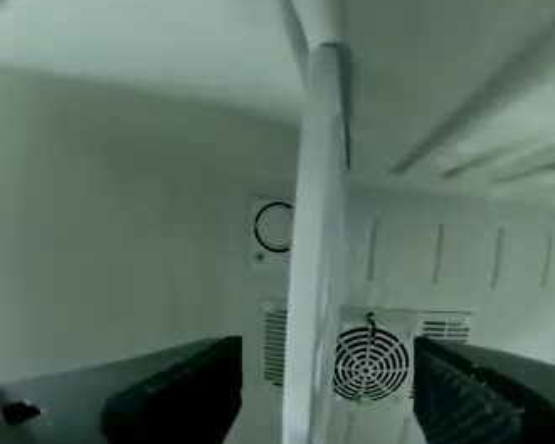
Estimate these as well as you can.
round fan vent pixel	<369, 360>
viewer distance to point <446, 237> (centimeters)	19.7
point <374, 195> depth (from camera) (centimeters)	21.3
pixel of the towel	Not in frame
